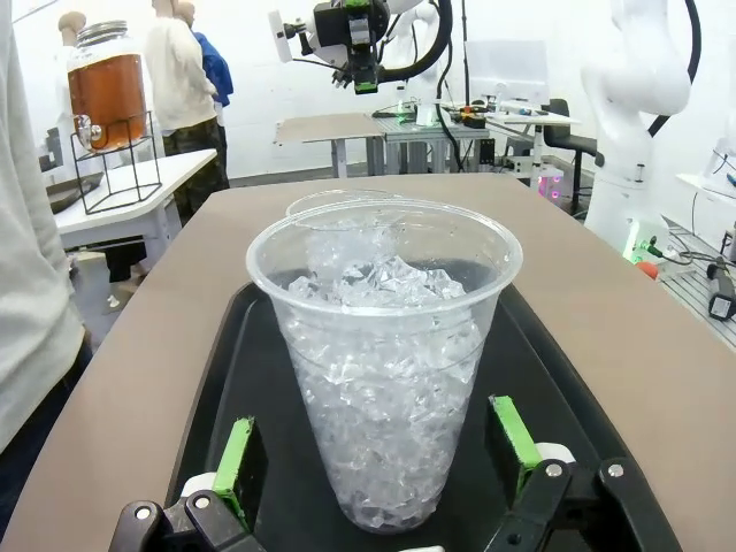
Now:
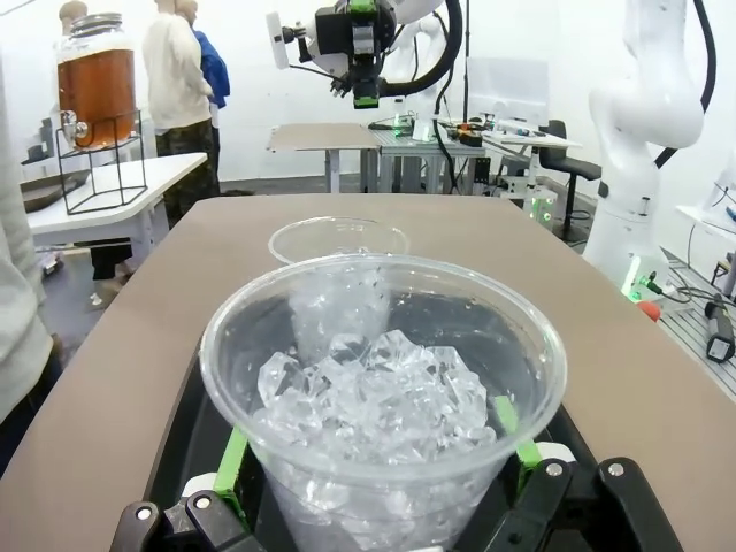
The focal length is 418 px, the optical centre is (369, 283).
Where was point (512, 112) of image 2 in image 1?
[513, 92]
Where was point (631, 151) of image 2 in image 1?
[624, 120]
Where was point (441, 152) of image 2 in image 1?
[445, 136]
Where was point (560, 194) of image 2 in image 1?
[567, 172]
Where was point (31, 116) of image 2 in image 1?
[38, 126]
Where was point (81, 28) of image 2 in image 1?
[87, 37]
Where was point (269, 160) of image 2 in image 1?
[277, 154]
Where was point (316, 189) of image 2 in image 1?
[325, 178]
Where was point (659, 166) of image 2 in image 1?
[652, 134]
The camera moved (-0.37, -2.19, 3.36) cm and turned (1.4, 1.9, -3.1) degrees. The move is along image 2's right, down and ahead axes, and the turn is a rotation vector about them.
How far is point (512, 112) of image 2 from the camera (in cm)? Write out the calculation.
Match in image 1: (513, 92)
Lens distortion: too large to triangulate
Depth ≈ 208.6 cm
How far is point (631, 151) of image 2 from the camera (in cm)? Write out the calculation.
Match in image 1: (624, 120)
Lens distortion: too large to triangulate
Depth ≈ 57.7 cm
